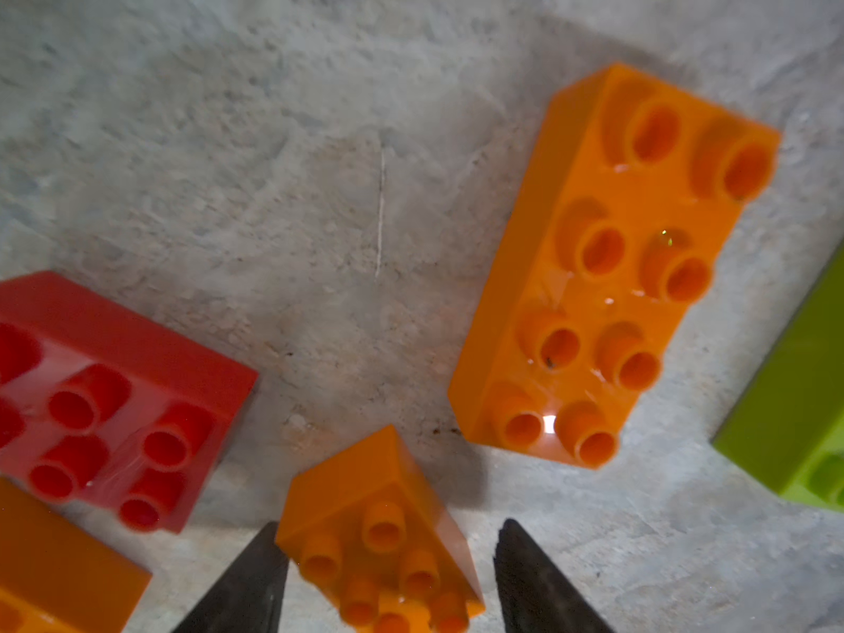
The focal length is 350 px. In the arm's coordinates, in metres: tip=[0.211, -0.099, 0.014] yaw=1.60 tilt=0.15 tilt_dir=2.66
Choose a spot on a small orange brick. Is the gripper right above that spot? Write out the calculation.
Small orange brick: at (371, 481)
Where the gripper would land: (393, 531)
Offset right in the picture: about -0.005 m
Offset up in the picture: about 0.026 m
Picture right, in the arm's axes = (cos(yaw), sin(yaw)) = (cos(1.60), sin(1.60)) = (-0.029, 1.000)
Picture up, in the arm's axes = (-sin(yaw), cos(yaw)) = (-1.000, -0.029)
Move = offset right * picture right + offset up * picture up = -0.005 * (-0.029, 1.000) + 0.026 * (-1.000, -0.029) = (-0.026, -0.006) m
New position = tip + move = (0.211, -0.099) + (-0.026, -0.006) = (0.185, -0.105) m
Length of the move = sqrt((-0.026)^2 + (-0.006)^2) = 0.027 m
Lined up (within 0.02 m)? 0.027 >= 0.02, so no
